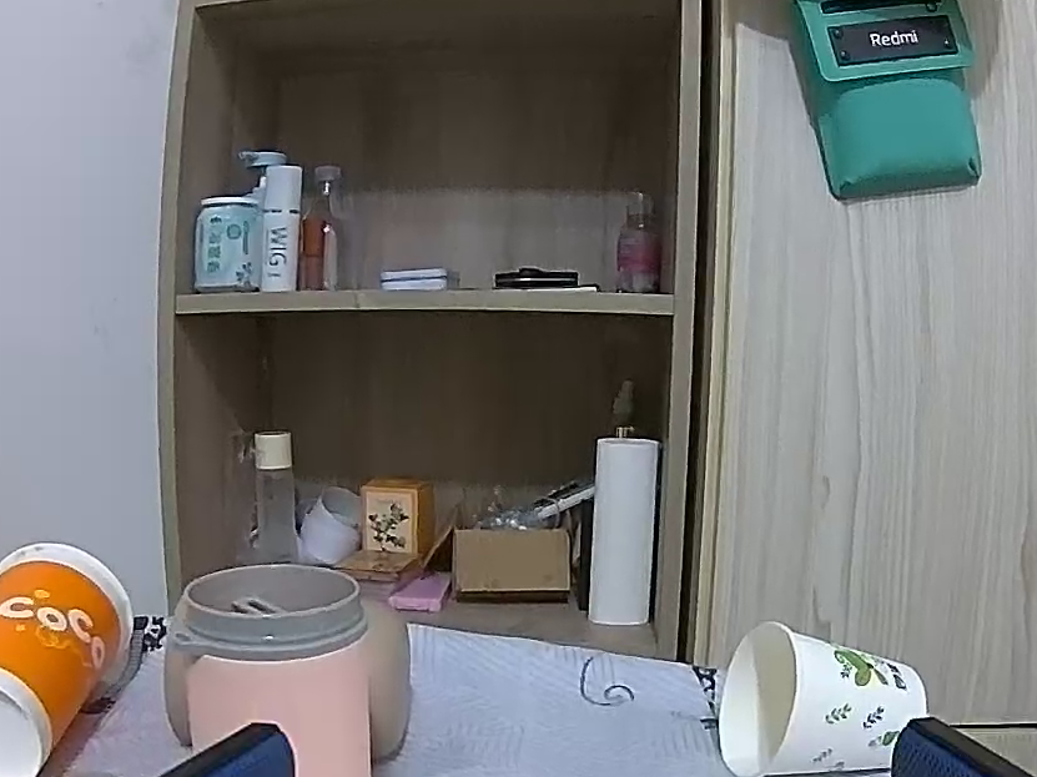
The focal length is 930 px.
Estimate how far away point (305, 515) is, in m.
1.027
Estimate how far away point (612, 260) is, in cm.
105.0
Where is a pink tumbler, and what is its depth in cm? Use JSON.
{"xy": [263, 645], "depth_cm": 26.2}
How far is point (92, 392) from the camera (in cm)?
116.0
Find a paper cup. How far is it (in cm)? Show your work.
Location: (798, 701)
Opposite edges: (801, 774), (841, 648)
Size in the image = sqrt((841 - 801)^2 + (774 - 648)^2) = 132 px
True size ≈ 5.9 cm
Depth = focal length * true size / size in the image = 930 * 5.9 / 132 = 41.6 cm
